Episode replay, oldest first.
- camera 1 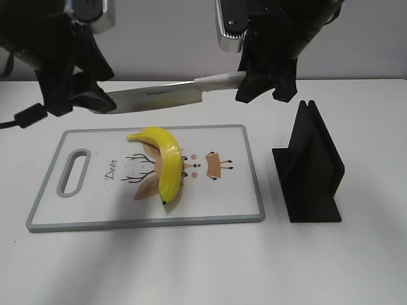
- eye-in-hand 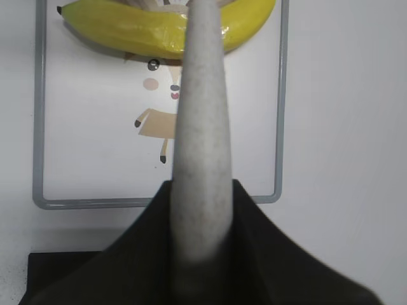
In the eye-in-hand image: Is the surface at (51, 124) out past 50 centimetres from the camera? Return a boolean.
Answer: false
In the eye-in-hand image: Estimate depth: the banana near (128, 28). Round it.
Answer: approx. 24 centimetres
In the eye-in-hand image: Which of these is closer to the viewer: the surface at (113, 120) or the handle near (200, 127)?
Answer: the handle near (200, 127)
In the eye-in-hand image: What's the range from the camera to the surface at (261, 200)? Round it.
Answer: approx. 30 centimetres
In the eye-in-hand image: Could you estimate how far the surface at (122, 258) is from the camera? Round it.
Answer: approx. 7 centimetres
